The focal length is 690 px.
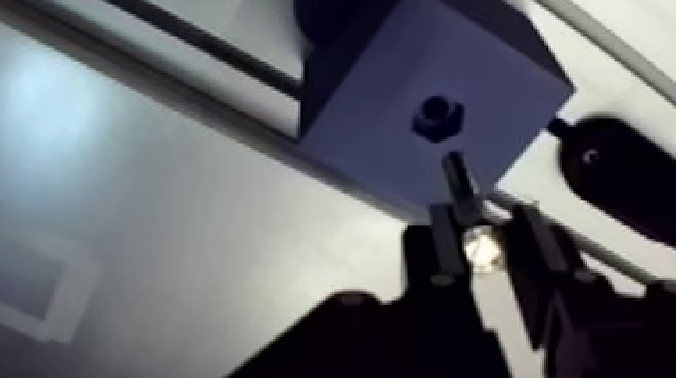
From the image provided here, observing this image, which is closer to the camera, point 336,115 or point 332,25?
point 336,115

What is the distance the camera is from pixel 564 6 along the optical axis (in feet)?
0.979

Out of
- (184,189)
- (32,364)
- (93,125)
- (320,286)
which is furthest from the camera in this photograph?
(32,364)

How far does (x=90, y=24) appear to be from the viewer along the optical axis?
294mm

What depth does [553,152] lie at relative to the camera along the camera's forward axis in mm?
336

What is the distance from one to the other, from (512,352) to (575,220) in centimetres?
10.1

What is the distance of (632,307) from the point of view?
0.123 m

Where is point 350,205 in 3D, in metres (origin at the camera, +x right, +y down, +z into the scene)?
(0.006, 0.008, 0.341)

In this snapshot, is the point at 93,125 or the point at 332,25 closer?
the point at 332,25

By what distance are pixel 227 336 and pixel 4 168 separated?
0.529 feet

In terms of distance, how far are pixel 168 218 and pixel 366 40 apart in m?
0.162

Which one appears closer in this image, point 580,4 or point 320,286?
point 580,4

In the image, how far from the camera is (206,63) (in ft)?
1.008

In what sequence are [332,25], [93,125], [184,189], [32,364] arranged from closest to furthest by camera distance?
[332,25] → [93,125] → [184,189] → [32,364]

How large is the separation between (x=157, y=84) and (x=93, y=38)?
0.038m

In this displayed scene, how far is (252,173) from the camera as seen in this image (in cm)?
32.8

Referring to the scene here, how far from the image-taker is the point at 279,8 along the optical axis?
0.290m

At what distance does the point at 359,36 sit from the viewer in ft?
0.785

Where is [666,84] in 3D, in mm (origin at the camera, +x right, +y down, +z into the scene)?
(168, -53, 320)

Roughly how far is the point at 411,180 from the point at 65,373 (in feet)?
0.960

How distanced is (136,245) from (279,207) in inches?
3.22

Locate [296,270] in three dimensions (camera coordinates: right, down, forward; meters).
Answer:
(-0.022, 0.044, 0.367)

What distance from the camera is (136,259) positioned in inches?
14.16
